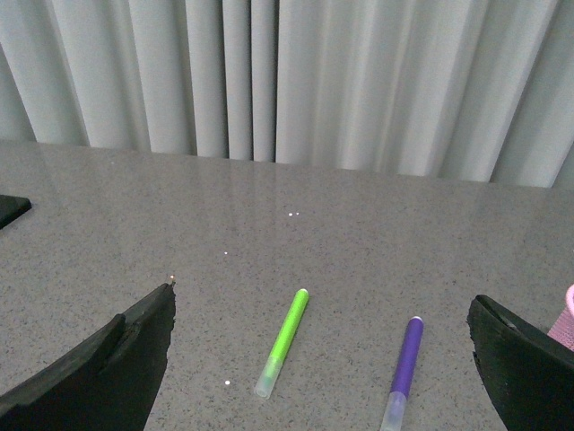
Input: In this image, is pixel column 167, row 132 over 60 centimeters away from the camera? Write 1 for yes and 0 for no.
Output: 1
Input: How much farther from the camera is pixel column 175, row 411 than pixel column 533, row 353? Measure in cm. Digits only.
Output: 22.5
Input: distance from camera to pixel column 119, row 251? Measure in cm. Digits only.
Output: 48.1
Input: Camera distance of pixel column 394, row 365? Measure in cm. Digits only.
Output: 34.6
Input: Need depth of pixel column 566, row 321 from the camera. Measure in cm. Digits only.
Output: 31.8
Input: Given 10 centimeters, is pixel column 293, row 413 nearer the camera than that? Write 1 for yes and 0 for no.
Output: 0
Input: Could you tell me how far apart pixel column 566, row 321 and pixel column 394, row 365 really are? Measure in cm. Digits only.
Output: 15.7
